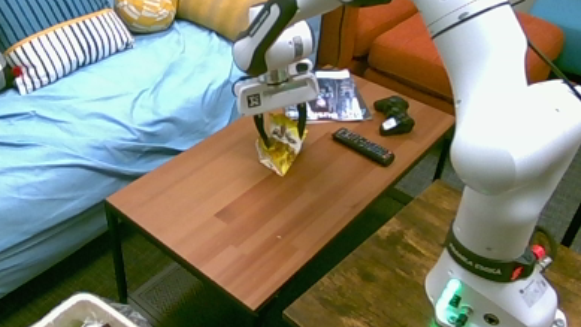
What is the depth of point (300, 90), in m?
1.402
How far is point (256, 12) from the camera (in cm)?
130.0
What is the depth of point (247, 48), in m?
1.203
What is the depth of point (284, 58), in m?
1.234
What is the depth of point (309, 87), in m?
1.404
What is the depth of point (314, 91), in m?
1.410
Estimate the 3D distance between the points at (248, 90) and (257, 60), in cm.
18.3
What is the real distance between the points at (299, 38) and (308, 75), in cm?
16.5
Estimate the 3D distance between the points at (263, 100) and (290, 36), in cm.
20.8
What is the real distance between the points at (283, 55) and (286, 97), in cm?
19.1
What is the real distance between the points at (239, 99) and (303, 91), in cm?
15.7
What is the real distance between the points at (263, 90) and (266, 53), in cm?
20.8
